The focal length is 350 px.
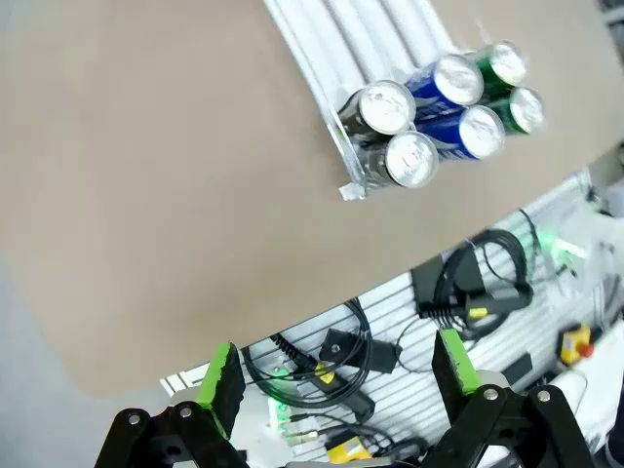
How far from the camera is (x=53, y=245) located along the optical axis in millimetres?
394

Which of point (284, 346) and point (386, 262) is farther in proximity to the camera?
point (284, 346)

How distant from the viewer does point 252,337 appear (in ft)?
1.500

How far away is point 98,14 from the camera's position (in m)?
0.343

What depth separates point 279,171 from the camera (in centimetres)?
42.2

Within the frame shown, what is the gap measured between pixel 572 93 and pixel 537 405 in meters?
0.633

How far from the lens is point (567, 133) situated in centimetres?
47.5

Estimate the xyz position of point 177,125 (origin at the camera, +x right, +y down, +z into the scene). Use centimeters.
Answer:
(-16.2, -13.7, 39.4)

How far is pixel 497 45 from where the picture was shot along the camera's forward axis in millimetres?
290

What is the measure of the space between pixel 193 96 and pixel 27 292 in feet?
1.231

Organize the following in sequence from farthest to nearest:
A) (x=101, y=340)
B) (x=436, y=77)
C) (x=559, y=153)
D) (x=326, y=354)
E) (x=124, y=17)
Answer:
(x=326, y=354), (x=559, y=153), (x=101, y=340), (x=124, y=17), (x=436, y=77)

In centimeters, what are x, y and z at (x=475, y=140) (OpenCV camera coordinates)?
(15.5, -9.2, 30.1)

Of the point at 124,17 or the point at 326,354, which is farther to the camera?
the point at 326,354

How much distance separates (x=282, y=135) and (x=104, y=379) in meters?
0.439

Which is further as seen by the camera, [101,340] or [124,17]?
[101,340]

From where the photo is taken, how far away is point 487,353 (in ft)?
2.275

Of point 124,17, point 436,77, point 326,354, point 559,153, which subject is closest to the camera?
point 436,77

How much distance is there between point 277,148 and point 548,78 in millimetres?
467

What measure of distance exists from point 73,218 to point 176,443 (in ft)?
1.375

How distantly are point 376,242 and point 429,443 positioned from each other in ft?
1.911

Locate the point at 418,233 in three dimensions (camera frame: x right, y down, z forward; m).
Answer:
(0.145, -0.006, 0.463)

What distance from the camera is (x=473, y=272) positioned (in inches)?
25.12

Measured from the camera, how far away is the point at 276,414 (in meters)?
0.578
